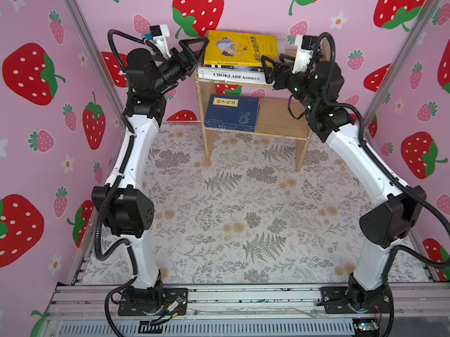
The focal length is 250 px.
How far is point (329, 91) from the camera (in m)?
0.547
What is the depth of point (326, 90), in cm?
55.3
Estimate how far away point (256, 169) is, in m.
1.069
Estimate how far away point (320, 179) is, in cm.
104.0
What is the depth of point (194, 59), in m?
0.623
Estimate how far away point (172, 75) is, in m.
0.646
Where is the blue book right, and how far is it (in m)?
(237, 113), 0.914 m
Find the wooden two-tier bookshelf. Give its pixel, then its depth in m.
(279, 121), 0.950 m
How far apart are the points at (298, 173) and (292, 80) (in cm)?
51.5
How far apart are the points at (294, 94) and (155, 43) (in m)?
0.388
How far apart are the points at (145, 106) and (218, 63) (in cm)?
25.1
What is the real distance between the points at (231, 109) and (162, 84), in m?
0.335
